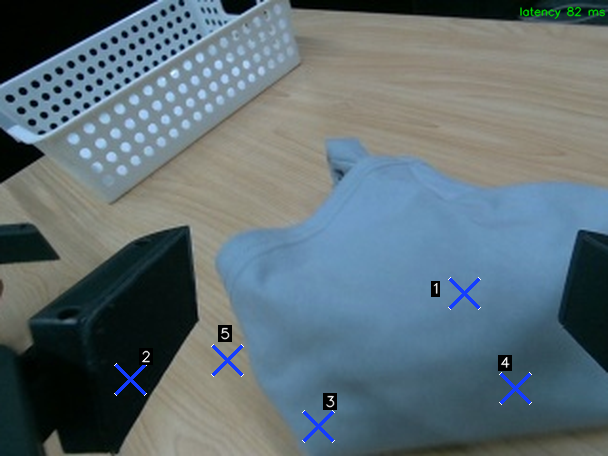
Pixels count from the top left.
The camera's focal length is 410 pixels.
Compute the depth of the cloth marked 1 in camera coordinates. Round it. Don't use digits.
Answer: Sixteen centimetres.
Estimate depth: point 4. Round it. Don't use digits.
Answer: Fifteen centimetres.
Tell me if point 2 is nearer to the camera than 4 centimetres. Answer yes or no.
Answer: No.
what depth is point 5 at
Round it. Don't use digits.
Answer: Twenty-four centimetres.
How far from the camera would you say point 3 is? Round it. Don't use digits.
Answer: Seventeen centimetres.
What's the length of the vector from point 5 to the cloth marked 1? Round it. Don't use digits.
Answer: Fifteen centimetres.
